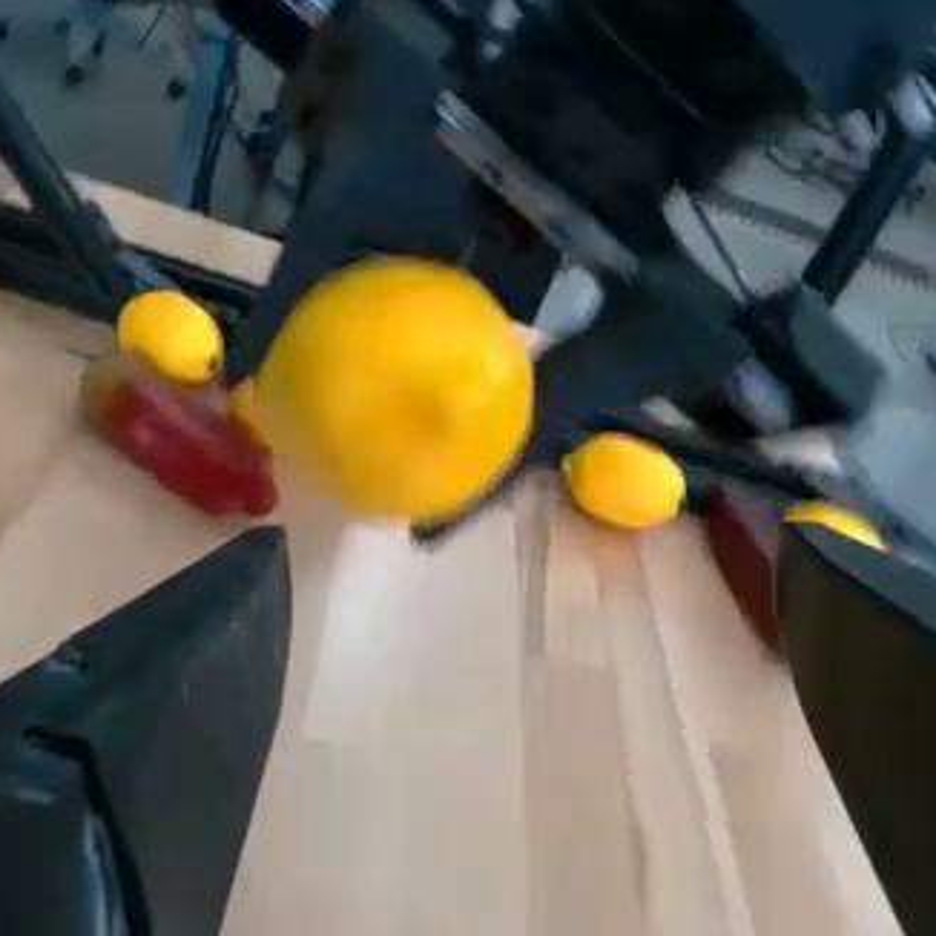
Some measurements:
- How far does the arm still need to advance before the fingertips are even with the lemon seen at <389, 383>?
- 7.1 cm.
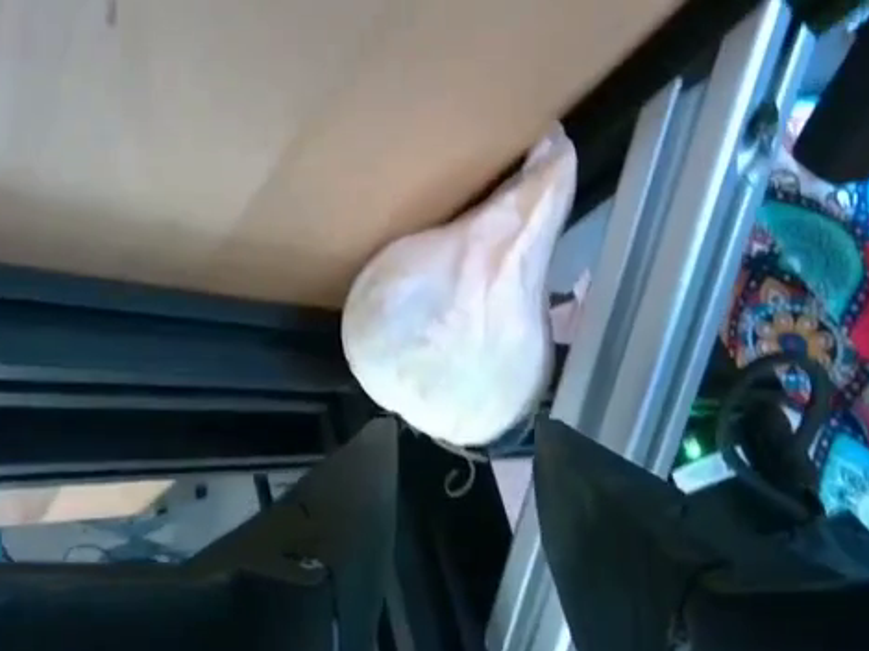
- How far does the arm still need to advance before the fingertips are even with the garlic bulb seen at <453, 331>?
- 2.6 cm.
